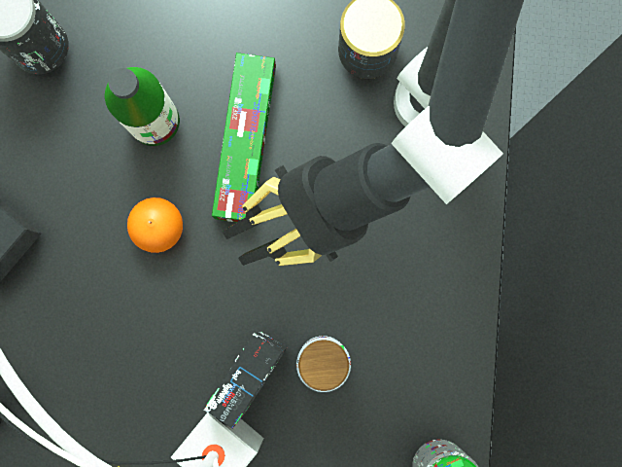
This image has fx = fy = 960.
Depth estimate for the can at (370, 37), please.

~109.1 centimetres

The surface at (154, 243) is how far from the jar at (323, 364)?

~25.2 centimetres

what depth is the jar at (323, 364) at

~104.5 centimetres

